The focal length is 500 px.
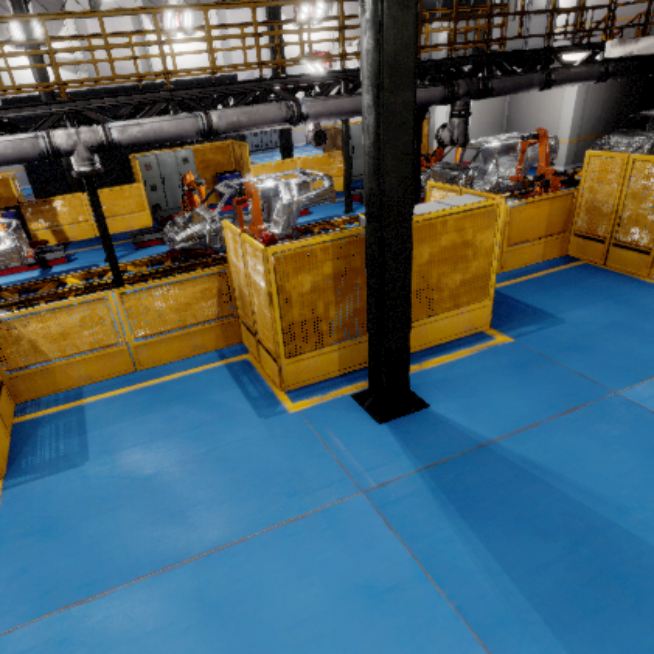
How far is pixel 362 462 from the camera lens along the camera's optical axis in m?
6.05

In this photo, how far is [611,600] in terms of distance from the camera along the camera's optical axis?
4.25 metres

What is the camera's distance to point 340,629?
161 inches

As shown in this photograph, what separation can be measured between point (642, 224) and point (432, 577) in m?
9.08

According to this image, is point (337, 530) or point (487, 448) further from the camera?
point (487, 448)

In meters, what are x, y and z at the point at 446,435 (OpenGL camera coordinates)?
(1.53, -1.44, -6.43)

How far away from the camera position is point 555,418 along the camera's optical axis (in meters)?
6.63

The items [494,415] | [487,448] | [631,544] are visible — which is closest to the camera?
[631,544]

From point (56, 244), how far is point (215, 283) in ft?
37.3

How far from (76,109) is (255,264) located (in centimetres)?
563

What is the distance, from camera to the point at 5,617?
430 centimetres

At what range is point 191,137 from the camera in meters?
10.5

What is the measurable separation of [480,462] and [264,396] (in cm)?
326

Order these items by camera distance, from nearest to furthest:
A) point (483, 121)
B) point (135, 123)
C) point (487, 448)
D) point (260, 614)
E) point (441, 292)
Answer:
point (260, 614) → point (487, 448) → point (441, 292) → point (135, 123) → point (483, 121)

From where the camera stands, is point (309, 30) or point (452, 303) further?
point (309, 30)

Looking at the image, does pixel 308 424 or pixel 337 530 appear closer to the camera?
pixel 337 530

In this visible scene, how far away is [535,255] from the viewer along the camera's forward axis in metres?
11.8

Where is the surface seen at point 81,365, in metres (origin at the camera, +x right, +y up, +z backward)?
(-4.12, -0.68, -8.07)

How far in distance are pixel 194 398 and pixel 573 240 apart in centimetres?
937

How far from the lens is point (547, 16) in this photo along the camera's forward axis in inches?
897

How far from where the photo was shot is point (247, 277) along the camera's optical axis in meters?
7.74

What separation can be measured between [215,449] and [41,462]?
2402 mm

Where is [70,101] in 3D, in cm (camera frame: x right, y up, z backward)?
(-493, 425, -975)
